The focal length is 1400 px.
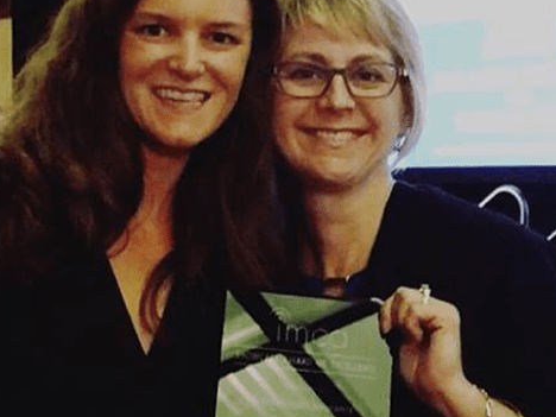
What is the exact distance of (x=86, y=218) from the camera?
1.40 m

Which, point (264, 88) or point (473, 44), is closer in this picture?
point (264, 88)

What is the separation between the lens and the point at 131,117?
145 cm

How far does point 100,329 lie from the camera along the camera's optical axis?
4.51ft

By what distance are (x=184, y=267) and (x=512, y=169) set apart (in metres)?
5.22

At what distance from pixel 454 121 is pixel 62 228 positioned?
5.37m

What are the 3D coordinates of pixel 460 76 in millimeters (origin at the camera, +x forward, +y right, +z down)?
(6578, 853, -617)

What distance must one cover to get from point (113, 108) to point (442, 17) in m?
5.34

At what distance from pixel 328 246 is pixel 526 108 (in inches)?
197

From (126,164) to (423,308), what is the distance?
0.34m

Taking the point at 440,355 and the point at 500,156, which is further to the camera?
the point at 500,156

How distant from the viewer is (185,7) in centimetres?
141

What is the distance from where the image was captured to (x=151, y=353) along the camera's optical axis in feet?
4.54

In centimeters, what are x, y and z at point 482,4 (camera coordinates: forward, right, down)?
(653, 95, -95)

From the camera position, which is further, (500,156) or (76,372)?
(500,156)

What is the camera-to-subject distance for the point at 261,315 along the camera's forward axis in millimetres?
1356

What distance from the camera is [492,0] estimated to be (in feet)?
21.3

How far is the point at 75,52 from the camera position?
56.8 inches

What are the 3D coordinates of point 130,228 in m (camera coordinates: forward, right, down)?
(1.46, -0.15, 0.02)

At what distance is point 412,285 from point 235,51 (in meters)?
0.31

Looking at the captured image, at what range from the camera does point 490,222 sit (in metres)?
1.49
